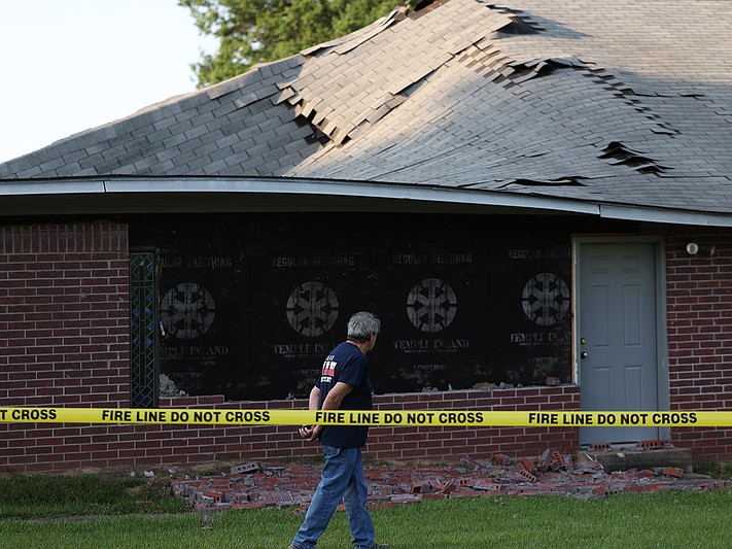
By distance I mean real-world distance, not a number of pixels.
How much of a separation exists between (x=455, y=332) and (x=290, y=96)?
1266 centimetres

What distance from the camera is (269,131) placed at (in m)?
34.2

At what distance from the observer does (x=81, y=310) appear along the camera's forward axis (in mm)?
21838

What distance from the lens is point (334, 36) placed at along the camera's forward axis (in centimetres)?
7931

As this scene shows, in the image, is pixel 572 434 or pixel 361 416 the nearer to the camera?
pixel 361 416

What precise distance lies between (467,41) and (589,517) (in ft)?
53.3

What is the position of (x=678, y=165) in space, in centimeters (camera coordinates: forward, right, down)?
(2540, 341, -119)

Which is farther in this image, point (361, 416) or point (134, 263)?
point (134, 263)

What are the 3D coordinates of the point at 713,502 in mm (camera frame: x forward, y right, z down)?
(19803, 2956, 1933)

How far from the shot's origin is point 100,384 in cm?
2190

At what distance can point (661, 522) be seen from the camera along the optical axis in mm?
17833

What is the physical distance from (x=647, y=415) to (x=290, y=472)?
21.8 feet

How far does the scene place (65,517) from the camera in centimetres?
1954

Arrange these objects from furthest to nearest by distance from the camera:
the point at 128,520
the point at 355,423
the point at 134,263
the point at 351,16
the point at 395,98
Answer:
the point at 351,16, the point at 395,98, the point at 134,263, the point at 128,520, the point at 355,423

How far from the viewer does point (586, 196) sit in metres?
22.5

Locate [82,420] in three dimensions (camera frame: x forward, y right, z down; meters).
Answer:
(15.69, -1.91, 0.98)

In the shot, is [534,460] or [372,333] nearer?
[372,333]

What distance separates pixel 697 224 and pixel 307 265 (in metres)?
3.83

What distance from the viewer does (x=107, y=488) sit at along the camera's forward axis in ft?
68.9

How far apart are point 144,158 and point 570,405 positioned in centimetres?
1116

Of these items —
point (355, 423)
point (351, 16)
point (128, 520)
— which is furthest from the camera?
point (351, 16)

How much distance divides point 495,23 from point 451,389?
37.3 feet

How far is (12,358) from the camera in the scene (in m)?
21.6
